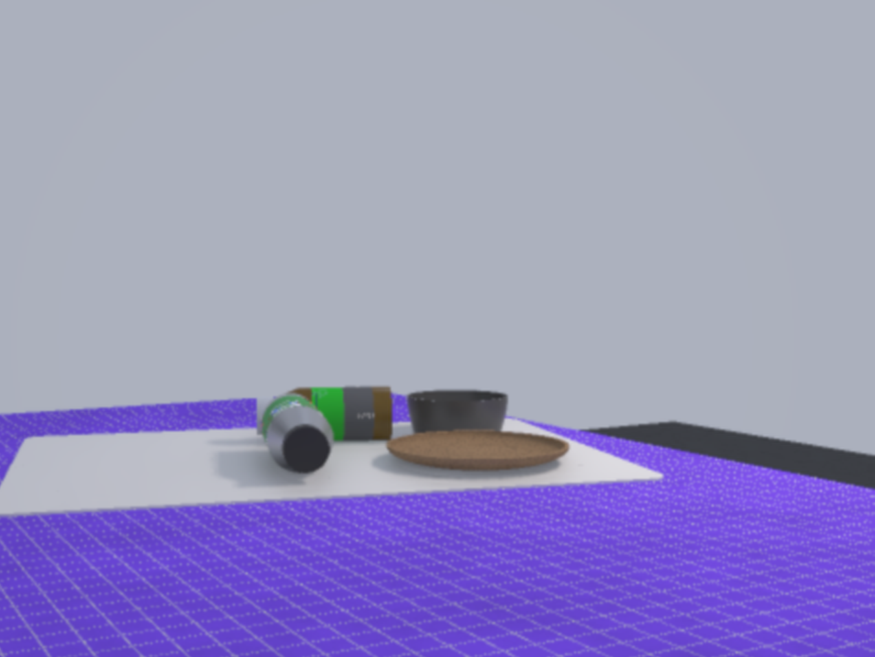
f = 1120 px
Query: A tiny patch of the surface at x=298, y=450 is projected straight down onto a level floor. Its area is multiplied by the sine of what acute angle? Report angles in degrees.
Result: 0 deg
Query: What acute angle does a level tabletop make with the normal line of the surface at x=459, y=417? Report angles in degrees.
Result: 10 deg
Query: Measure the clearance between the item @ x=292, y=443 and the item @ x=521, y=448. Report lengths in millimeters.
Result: 41 mm
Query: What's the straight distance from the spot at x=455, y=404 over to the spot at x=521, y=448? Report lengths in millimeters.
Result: 80 mm
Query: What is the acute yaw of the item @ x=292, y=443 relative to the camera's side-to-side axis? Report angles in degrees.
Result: 78 deg
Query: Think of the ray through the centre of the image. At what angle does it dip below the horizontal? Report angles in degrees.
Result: 3 deg
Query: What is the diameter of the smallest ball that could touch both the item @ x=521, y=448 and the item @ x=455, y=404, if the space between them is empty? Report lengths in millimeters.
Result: 31 mm
